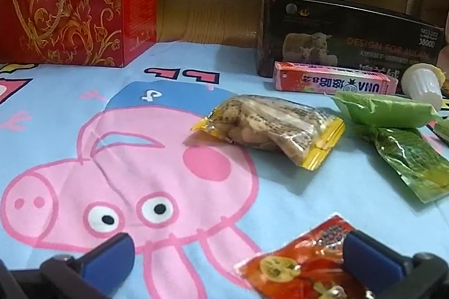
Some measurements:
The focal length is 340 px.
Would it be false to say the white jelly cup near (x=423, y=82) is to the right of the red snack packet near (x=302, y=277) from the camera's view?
No

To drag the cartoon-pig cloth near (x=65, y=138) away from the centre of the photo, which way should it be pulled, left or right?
Left

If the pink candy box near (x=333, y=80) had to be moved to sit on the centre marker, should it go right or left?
Left

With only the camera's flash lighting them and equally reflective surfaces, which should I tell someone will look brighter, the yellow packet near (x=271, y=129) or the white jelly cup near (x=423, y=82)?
The yellow packet

